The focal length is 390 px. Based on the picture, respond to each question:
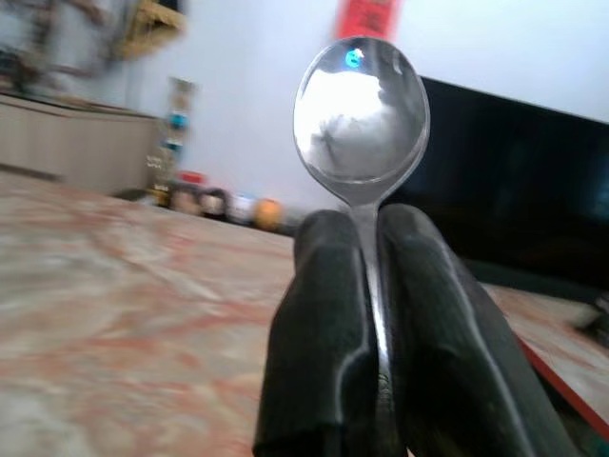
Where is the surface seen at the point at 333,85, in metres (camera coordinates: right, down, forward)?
(0.009, -0.045, 0.121)

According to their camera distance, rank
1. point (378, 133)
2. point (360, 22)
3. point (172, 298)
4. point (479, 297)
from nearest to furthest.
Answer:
point (479, 297), point (378, 133), point (172, 298), point (360, 22)

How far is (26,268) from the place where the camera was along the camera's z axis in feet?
1.61

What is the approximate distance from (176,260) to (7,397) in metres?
0.34

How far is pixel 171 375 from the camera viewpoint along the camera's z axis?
14.23 inches

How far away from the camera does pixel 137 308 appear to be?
0.46m

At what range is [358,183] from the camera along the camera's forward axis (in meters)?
0.12

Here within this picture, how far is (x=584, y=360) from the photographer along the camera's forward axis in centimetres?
60.5

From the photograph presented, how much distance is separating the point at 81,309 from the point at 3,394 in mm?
139

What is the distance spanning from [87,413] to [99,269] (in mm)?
276

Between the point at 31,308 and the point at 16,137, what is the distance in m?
0.77

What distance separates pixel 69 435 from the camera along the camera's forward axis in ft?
0.90

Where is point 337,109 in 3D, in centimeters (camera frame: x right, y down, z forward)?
(1.0, -3.6, 12.0)

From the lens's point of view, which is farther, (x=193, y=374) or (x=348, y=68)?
(x=193, y=374)

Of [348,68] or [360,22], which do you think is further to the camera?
[360,22]

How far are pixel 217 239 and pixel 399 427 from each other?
77.4 centimetres

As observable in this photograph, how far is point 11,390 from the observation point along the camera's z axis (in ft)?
0.99

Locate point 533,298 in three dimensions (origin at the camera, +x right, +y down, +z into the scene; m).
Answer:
(0.535, 0.168, 0.892)

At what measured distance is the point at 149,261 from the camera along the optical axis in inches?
23.55

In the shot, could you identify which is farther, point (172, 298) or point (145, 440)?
point (172, 298)

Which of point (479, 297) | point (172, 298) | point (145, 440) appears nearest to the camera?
point (479, 297)

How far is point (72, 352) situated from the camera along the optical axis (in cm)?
36.1
